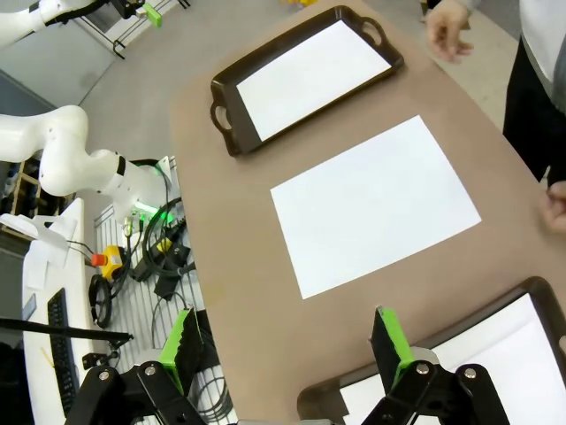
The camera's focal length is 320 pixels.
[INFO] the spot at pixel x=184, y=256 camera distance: 78.6 centimeters
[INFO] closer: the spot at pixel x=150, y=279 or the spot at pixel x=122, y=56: the spot at pixel x=150, y=279
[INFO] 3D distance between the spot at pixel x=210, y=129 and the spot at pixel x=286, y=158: 23.4 centimeters
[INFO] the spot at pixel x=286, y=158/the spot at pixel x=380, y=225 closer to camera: the spot at pixel x=380, y=225
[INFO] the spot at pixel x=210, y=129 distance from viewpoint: 70.9 centimeters
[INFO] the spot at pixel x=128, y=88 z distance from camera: 283.6 centimeters
